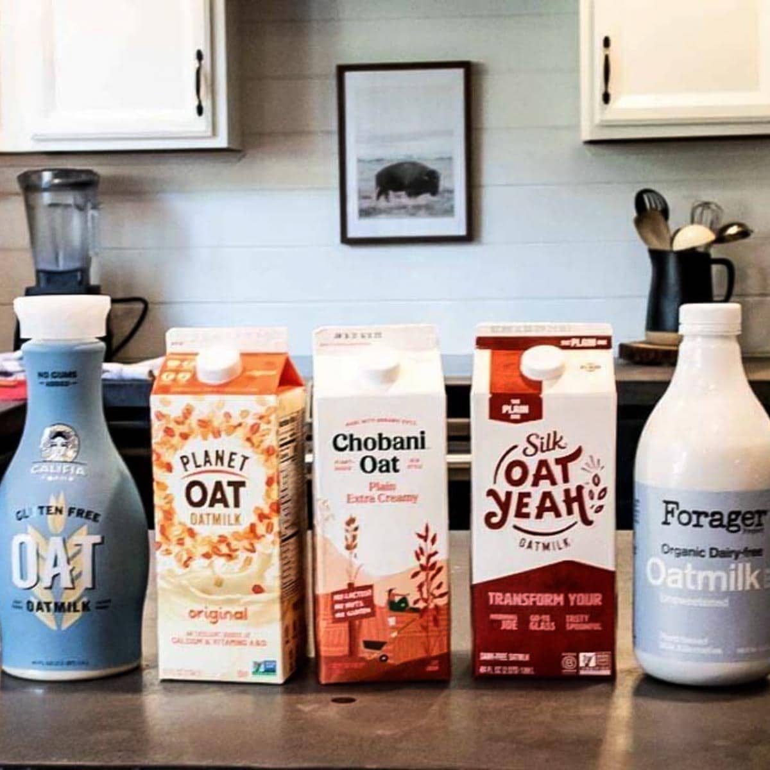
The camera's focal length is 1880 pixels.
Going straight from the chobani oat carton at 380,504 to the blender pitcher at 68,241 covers 1.67 m.
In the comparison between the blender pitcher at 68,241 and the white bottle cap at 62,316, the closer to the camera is the white bottle cap.
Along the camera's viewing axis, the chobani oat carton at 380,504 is 1.36 m out.
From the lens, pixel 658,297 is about 2.84 m away.
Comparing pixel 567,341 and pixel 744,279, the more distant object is pixel 744,279.
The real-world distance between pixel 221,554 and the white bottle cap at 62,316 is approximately 0.21 m.
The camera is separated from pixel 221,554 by 1.36 m.
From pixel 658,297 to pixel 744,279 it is 0.20 m.
